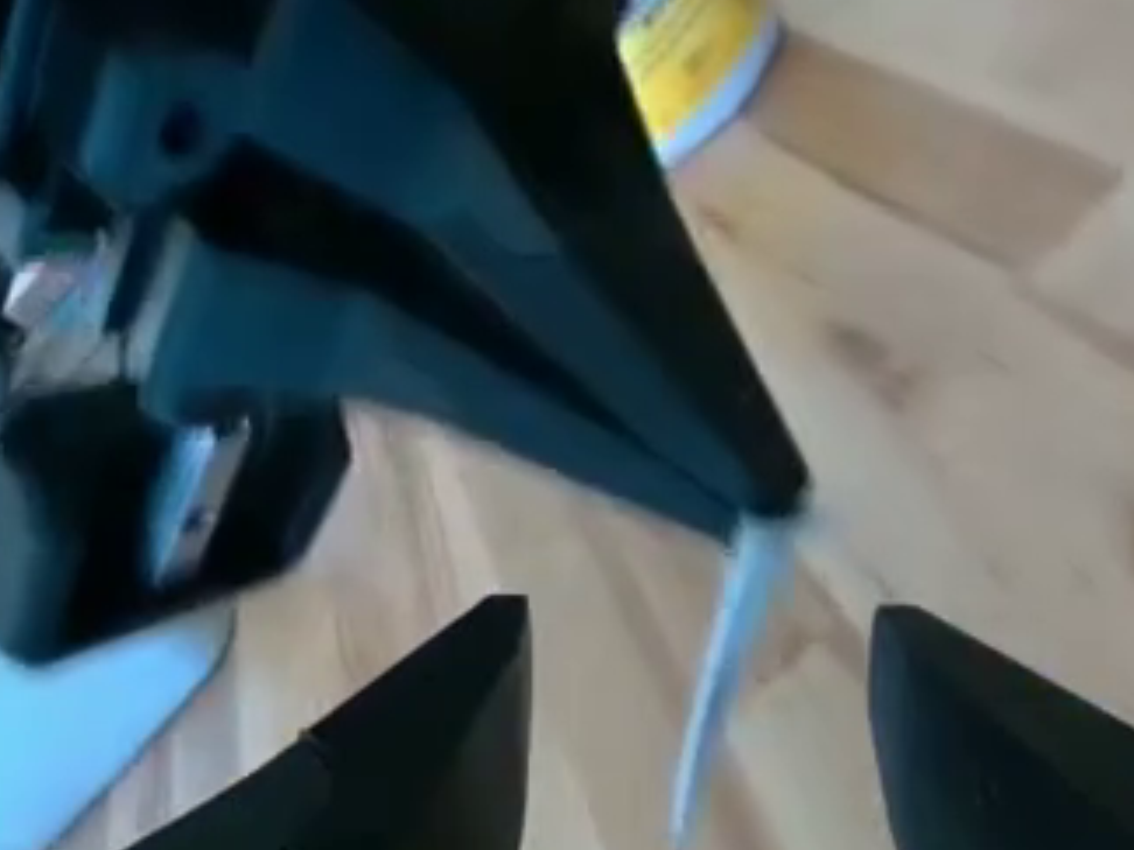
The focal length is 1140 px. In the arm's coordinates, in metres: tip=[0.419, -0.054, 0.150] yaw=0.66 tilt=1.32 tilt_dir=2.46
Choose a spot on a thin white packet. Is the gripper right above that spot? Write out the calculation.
Thin white packet: pixel (771, 536)
Spot straight below the gripper: below the image
Gap right in the image ≈ 0.001 m
Gap up in the image ≈ 0.024 m
Image right, in the arm's axes = (cos(yaw), sin(yaw)) = (cos(0.66), sin(0.66)) = (0.790, 0.613)
Image up, in the arm's axes = (-sin(yaw), cos(yaw)) = (-0.613, 0.790)
Move = gap right × image right + gap up × image up = 0.001 × (0.790, 0.613) + 0.024 × (-0.613, 0.790) = (-0.014, 0.020) m
Goal = tip + move = (0.419, -0.054) + (-0.014, 0.020) = (0.405, -0.034) m
Distance to move = √((-0.014)² + 0.020²) = 0.024 m
Lined up (within 0.02 m)? 0.024 ≥ 0.02, so no
